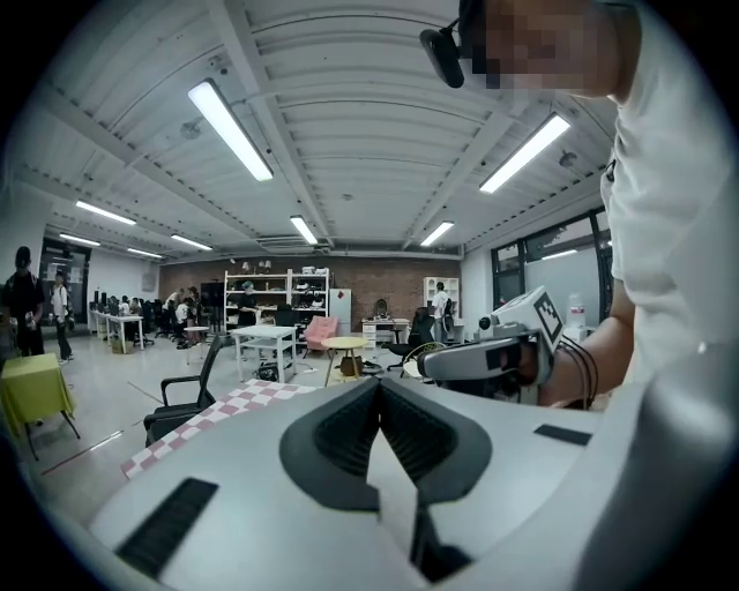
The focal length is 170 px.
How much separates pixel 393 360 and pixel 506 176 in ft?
11.384

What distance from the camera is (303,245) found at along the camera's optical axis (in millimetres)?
4371

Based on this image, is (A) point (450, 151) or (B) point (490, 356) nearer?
(B) point (490, 356)

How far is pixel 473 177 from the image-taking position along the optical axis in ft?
6.302

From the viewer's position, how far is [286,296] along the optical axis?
13.433ft

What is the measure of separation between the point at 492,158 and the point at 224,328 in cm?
657.8

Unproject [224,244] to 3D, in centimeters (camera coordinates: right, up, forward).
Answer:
(-412.2, 143.7, 390.7)

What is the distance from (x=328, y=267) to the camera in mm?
4737

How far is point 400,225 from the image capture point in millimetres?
3723

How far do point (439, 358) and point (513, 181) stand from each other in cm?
308.2

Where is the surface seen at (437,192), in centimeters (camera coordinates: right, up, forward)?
(97.9, 158.4, 235.7)

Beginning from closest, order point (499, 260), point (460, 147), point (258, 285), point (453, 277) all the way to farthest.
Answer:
point (460, 147), point (499, 260), point (258, 285), point (453, 277)

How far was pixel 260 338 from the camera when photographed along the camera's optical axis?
2.565 meters

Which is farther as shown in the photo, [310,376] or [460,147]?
[310,376]

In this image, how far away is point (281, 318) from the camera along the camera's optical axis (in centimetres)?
374.1

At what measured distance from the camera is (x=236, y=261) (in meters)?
4.349

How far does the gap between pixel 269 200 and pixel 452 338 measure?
5.248 metres
